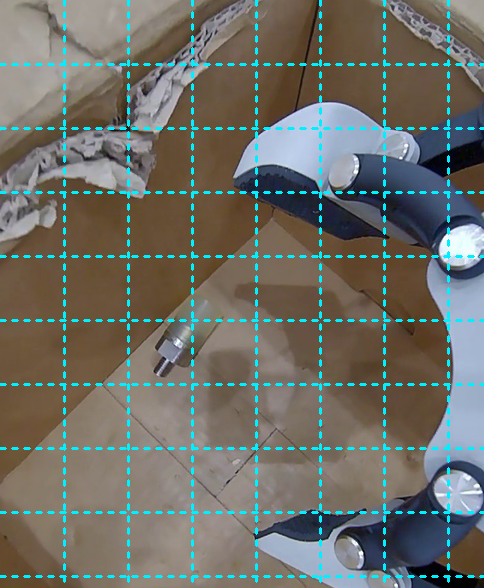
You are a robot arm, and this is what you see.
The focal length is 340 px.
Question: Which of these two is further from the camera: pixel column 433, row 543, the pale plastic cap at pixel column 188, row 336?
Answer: the pale plastic cap at pixel column 188, row 336

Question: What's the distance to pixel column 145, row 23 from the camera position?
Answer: around 101 millimetres

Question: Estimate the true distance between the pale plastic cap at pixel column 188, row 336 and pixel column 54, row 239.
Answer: around 117 millimetres

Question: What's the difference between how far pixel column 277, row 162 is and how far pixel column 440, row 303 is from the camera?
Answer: around 30 millimetres

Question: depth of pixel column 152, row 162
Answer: around 125 millimetres

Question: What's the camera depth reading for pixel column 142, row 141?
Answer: around 115 millimetres

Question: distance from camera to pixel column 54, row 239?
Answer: around 110 millimetres

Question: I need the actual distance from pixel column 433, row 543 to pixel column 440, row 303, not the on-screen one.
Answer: around 47 millimetres

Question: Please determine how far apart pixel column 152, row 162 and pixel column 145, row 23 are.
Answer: around 38 millimetres

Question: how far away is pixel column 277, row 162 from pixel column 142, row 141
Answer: around 48 millimetres

